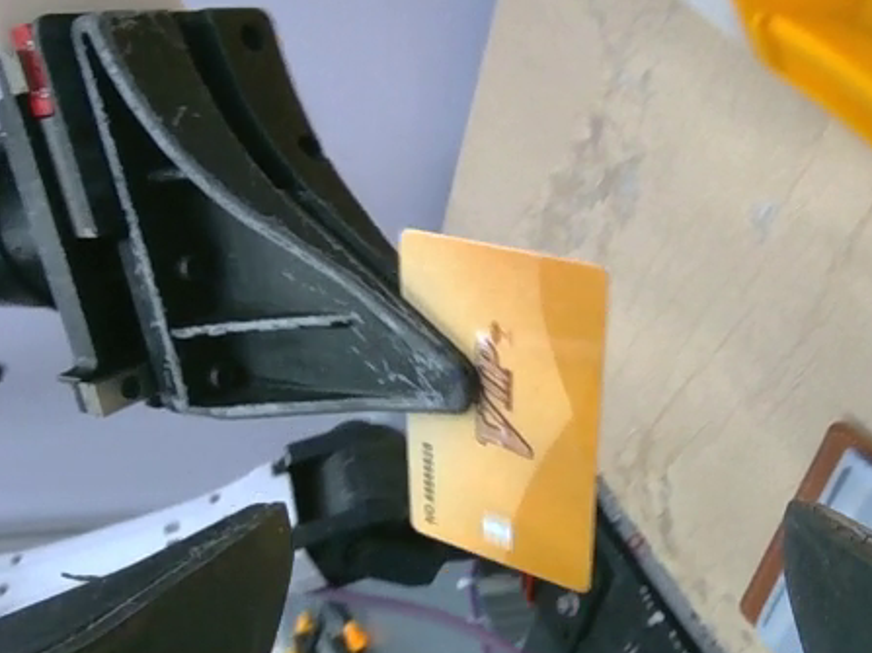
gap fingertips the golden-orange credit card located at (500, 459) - 0.057 metres.
